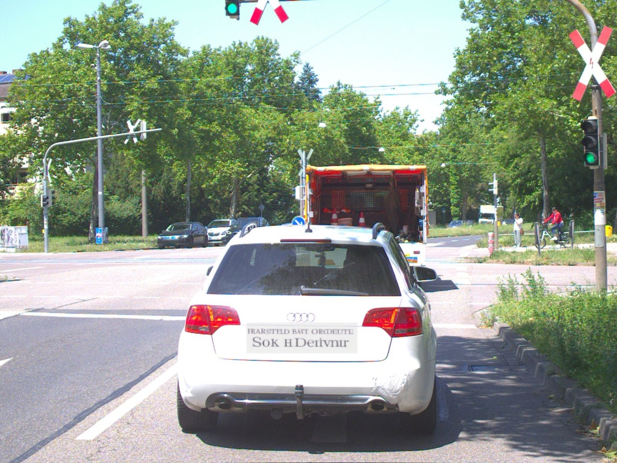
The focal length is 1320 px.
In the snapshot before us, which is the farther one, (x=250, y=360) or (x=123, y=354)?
(x=123, y=354)

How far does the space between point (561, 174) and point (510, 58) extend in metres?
7.15

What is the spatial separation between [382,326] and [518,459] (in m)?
1.23

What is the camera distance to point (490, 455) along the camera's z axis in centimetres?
849

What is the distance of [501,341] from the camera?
15.9 m

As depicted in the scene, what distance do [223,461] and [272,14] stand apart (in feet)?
59.5

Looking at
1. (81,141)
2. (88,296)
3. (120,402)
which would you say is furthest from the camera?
(81,141)

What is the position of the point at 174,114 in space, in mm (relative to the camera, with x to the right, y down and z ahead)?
(-7813, -6781, 77328)

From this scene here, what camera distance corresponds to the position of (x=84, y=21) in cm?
7830

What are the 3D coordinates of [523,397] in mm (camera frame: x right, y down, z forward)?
(1809, 1389, 11124)

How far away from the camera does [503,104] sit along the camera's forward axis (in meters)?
71.2

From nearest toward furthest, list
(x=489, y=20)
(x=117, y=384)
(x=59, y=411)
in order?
(x=59, y=411) < (x=117, y=384) < (x=489, y=20)

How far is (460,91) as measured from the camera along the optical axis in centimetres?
6950

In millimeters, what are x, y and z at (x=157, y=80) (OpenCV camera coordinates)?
(-8515, -8461, 74892)

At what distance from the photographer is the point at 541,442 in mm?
8949

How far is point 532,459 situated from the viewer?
826 centimetres

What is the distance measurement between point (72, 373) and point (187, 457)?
4.61 m

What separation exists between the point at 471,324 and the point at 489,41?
51339 mm

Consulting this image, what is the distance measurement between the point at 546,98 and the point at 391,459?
176ft

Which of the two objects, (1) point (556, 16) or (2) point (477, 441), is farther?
(1) point (556, 16)

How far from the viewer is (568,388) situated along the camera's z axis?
10813 millimetres

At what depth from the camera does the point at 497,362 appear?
13.7 metres
